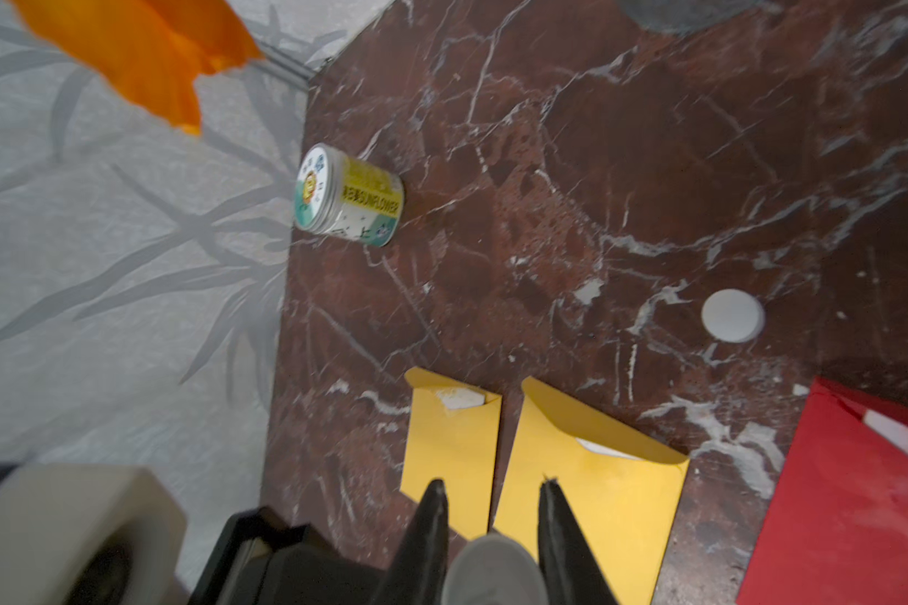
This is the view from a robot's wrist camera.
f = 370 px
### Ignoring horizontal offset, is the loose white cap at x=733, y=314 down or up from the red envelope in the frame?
up

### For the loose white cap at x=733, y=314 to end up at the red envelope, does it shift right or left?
right

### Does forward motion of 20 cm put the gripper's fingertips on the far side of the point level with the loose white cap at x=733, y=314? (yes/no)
yes

